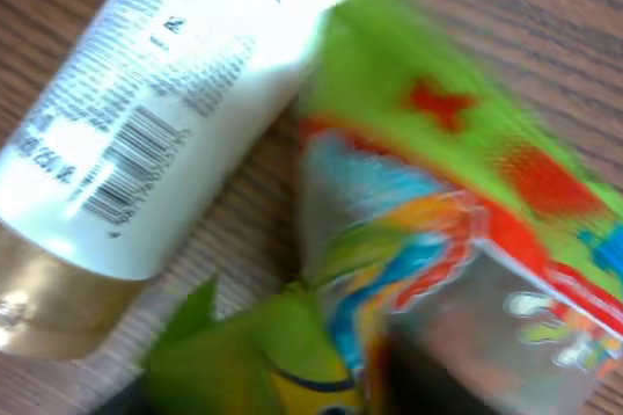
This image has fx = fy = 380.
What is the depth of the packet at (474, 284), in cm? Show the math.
Real span ≈ 13.8 cm
Opposite edges: (306, 130), (592, 391)
Span in pixels = √((592 − 306)² + (391 − 130)²) = 387 px
Distance = focal length × real span ÷ span in pixels = 380 × 13.8 ÷ 387 = 13.6 cm
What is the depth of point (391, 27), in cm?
12.5
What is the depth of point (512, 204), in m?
0.127
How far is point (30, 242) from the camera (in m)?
0.083
